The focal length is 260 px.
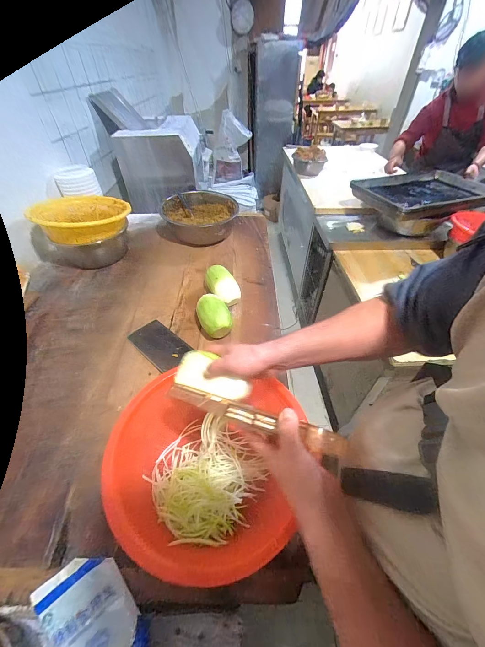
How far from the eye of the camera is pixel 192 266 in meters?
0.98

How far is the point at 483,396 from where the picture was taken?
206mm

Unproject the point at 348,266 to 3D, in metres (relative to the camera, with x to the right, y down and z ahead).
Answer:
(0.481, -0.258, 1.175)

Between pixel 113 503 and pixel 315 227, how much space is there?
143.5cm

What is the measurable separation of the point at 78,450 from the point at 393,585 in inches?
21.18

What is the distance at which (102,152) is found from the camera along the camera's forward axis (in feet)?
5.06

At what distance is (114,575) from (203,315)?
511 millimetres

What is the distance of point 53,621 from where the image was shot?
1.153 ft

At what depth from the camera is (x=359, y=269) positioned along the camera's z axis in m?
1.16

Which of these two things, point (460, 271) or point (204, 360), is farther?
point (204, 360)

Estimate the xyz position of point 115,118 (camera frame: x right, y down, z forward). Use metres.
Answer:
(-0.842, -1.356, 1.717)

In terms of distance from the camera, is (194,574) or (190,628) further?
(190,628)

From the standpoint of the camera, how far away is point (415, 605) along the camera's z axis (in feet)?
0.82

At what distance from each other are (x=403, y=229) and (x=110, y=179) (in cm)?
173.3

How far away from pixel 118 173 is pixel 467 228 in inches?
76.12

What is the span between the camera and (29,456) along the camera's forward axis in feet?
1.67

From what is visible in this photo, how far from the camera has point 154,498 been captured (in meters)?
0.45

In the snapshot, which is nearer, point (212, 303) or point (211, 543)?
point (211, 543)

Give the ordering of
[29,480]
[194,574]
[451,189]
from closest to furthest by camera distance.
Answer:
[194,574] < [29,480] < [451,189]

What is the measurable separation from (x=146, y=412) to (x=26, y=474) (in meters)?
0.24

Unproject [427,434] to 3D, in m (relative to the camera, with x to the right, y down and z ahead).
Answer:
(0.194, 0.117, 0.273)

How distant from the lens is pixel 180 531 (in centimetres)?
40.7

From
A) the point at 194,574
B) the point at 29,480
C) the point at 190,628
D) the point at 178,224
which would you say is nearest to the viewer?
the point at 194,574
